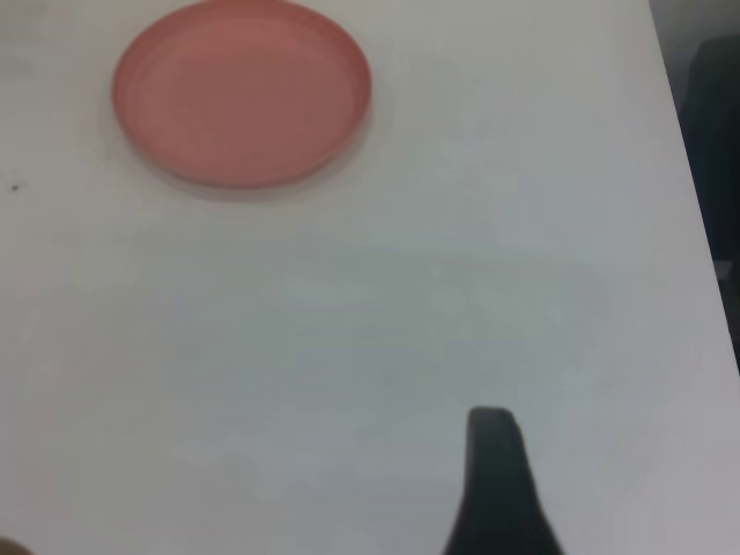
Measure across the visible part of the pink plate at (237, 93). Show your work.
Actual span ≈ 20.1 cm
Edge pixels: (113, 90), (369, 98)
Span in pixels = √((369 − 113)² + (98 − 90)²) = 256 px
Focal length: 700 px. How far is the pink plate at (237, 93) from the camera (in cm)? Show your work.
Distance = focal length × actual span ÷ span in pixels = 700 × 20.1 ÷ 256 = 55.0 cm
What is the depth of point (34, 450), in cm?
42.7
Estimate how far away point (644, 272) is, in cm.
51.1
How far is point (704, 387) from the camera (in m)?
0.466
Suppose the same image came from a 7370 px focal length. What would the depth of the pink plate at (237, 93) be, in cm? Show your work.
Distance = focal length × actual span ÷ span in pixels = 7370 × 20.1 ÷ 256 = 578.7 cm
